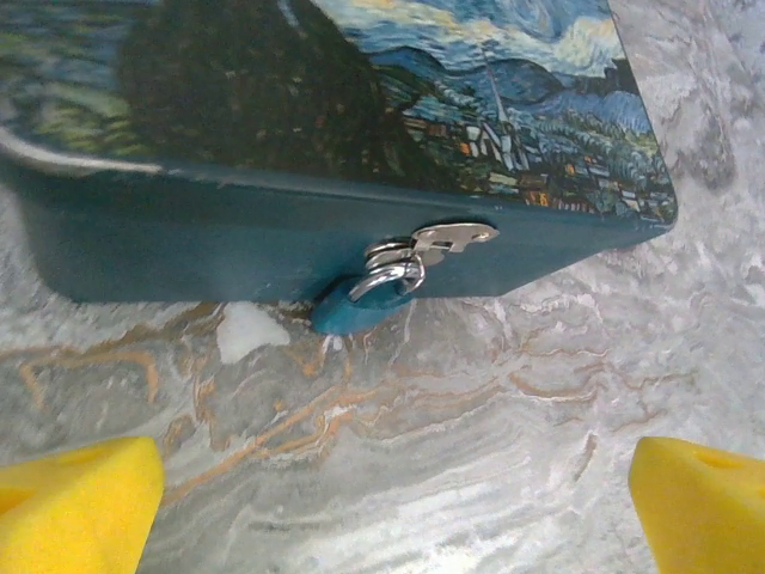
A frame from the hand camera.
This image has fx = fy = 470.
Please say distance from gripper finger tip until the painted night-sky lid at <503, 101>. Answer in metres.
0.088
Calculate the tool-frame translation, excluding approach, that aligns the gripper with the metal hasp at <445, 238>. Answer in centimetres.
right by 1.2, up by 3.5
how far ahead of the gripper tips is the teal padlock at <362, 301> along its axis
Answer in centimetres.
5.1
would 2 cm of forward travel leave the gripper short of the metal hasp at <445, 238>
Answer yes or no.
yes
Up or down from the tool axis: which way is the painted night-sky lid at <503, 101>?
up
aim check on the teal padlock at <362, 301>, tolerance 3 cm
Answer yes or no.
yes
